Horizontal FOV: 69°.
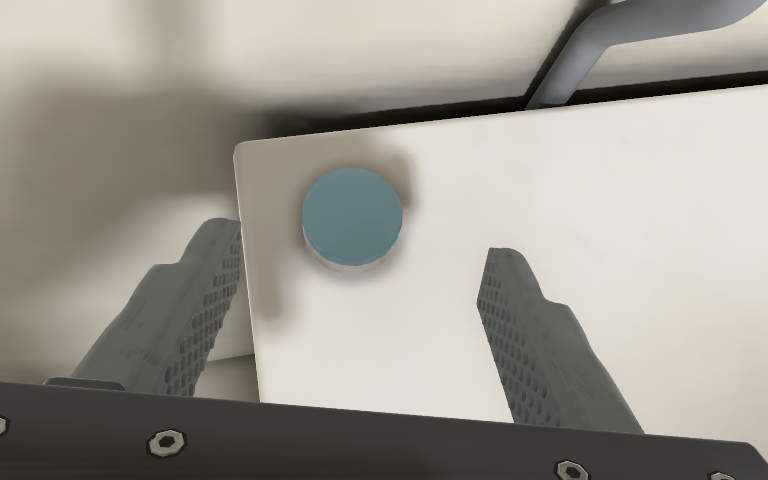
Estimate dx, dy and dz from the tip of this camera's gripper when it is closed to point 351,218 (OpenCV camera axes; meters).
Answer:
(-0.007, -0.015, 0.054)

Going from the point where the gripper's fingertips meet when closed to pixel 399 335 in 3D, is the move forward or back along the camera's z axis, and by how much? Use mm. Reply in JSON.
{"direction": "forward", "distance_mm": 62}

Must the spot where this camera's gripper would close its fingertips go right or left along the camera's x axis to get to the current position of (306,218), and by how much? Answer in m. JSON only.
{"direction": "left", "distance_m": 0.024}

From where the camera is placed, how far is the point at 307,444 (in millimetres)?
69

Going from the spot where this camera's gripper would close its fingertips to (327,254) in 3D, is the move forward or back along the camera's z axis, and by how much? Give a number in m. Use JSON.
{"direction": "forward", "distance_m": 0.049}

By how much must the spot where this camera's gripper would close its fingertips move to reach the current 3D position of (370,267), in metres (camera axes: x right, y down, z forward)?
(0.001, 0.004, 0.062)

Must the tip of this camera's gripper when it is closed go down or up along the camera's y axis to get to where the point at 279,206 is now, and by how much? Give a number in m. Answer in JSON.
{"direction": "up", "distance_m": 0.021}

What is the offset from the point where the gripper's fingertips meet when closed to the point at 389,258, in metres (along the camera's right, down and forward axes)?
(0.008, 0.001, 0.071)

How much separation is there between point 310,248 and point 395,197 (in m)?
0.040

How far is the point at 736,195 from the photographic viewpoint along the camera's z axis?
0.262 metres

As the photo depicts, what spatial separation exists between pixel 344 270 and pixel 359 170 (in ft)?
0.134

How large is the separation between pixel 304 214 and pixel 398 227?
37mm

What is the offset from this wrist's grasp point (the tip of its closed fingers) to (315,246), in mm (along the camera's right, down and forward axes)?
(-20, -4, 50)

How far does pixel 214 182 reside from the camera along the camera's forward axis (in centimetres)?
32.9

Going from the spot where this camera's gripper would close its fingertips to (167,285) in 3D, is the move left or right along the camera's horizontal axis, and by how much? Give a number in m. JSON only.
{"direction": "left", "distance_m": 0.041}

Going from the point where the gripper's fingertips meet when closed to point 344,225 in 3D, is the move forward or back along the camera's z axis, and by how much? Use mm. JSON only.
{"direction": "forward", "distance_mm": 53}

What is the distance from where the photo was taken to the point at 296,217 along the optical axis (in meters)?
0.236

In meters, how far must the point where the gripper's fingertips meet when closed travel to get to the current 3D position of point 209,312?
0.051

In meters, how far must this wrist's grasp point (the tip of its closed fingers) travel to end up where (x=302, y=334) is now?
0.071

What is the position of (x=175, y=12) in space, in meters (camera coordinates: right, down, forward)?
(-0.074, -0.080, 0.196)
